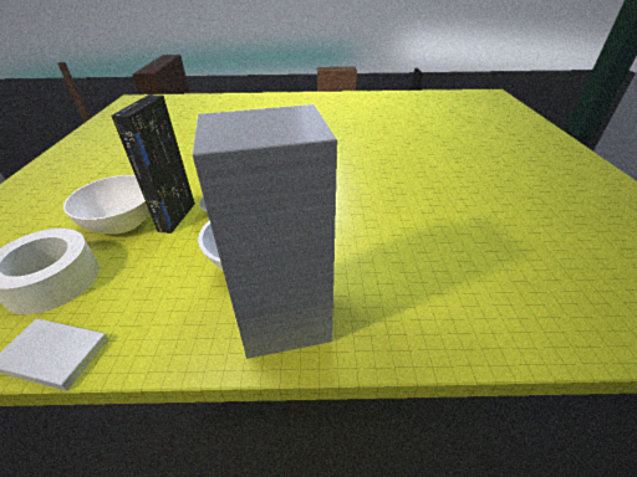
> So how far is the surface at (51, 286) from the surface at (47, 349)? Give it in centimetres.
Roughly 8 cm
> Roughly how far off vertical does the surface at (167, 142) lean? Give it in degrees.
Roughly 0°
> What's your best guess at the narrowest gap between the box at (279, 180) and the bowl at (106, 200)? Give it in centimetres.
Roughly 23 cm
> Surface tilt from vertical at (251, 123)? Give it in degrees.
Roughly 90°
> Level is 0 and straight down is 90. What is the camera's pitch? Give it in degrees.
Roughly 40°
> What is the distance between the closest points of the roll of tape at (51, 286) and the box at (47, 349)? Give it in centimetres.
Roughly 2 cm
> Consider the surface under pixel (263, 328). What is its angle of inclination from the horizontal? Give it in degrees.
Roughly 90°
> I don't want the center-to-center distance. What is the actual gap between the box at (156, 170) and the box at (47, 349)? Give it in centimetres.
Roughly 19 cm
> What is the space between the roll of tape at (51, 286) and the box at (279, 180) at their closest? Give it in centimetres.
Roughly 22 cm
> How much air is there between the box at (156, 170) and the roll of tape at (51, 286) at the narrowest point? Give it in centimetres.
Roughly 9 cm
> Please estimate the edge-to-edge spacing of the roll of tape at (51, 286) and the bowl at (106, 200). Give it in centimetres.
Roughly 2 cm
